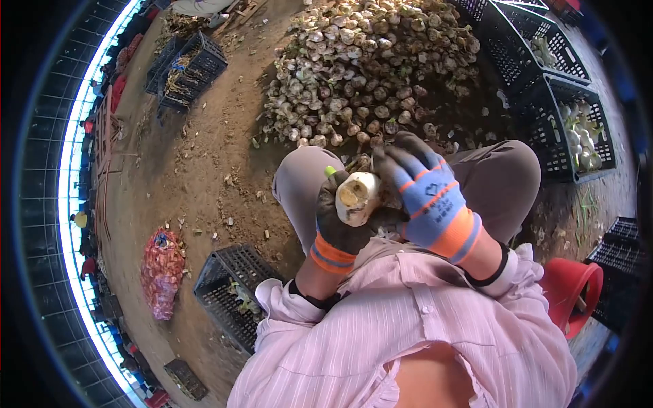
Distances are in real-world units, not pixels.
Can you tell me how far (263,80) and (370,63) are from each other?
53.2 cm

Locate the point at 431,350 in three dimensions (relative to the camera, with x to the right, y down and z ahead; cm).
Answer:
(10.0, 15.4, 15.9)

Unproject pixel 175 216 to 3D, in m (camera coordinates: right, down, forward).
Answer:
(-1.030, 0.088, 1.043)

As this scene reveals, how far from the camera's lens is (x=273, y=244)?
33.02 inches

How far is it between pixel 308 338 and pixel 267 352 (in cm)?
5.7

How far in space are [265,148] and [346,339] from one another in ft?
2.646

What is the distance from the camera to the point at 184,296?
102.3 centimetres

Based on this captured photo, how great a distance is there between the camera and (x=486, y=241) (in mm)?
197

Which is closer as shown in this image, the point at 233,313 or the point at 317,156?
the point at 317,156

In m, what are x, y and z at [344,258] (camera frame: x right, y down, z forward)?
(0.012, 0.075, 0.274)

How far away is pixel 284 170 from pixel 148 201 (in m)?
1.598

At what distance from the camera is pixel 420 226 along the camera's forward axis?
0.195 metres

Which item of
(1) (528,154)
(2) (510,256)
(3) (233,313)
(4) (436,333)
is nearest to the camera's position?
(4) (436,333)

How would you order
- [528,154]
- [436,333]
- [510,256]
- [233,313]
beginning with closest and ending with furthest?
[436,333] → [510,256] → [528,154] → [233,313]

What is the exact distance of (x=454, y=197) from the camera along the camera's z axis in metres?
0.192

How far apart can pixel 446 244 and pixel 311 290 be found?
0.645 feet

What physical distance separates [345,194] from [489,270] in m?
0.200

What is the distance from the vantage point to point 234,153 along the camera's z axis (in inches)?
34.36

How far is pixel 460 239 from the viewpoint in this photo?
0.605 ft

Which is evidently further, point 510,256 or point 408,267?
point 408,267

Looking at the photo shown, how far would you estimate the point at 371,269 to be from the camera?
34.4 centimetres

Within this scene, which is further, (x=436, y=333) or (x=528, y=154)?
(x=528, y=154)

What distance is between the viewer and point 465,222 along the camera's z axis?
0.190 meters
